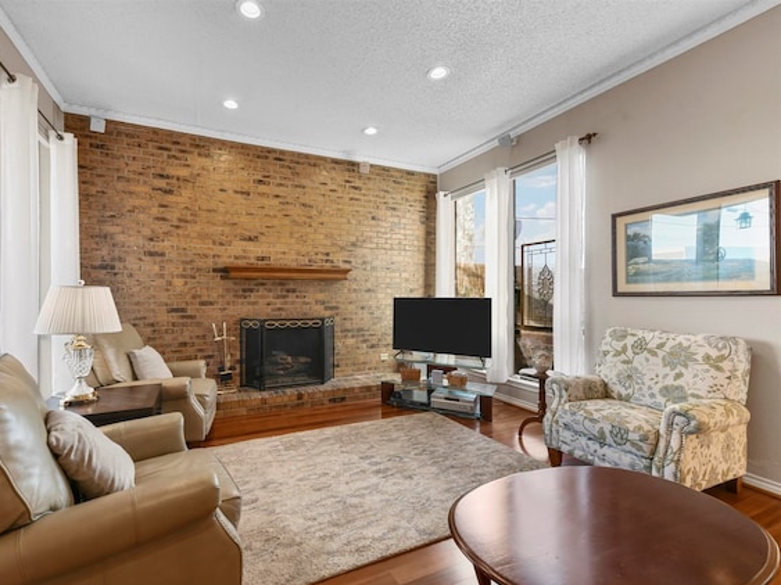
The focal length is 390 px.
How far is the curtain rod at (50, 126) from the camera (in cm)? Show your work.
Opposite edges: (37, 109), (64, 139)
True span ≈ 34.0 cm
Span in the image = sqrt((64 - 37)^2 + (139 - 109)^2) = 40 px
Distance from the camera = focal length * true span / span in the image = 390 * 34.0 / 40 = 331.5 cm
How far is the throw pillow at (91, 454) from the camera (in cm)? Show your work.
Opposite edges: (57, 408), (112, 493)
True span ≈ 32.5 cm
Span in the image = sqrt((112 - 57)^2 + (493 - 408)^2) = 101 px
Distance from the camera = focal length * true span / span in the image = 390 * 32.5 / 101 = 125.5 cm
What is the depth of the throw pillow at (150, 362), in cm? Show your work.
Opposite edges: (128, 352), (172, 377)
True span ≈ 42.9 cm
Span in the image = sqrt((172 - 128)^2 + (377 - 352)^2) = 51 px
Distance from the camera = focal length * true span / span in the image = 390 * 42.9 / 51 = 328.1 cm
